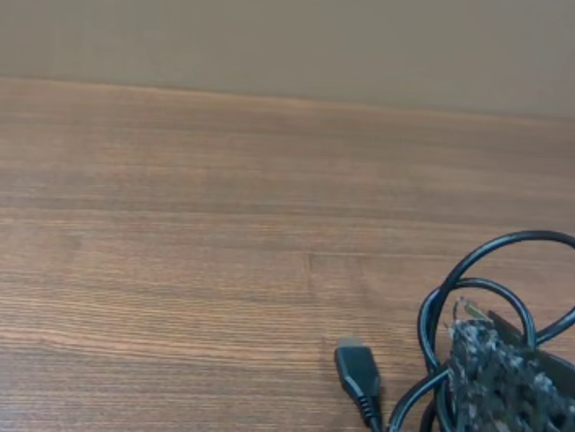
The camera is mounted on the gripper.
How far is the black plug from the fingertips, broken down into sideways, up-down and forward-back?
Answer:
I'd say 3.2 inches right, 6.2 inches down and 5.4 inches forward.
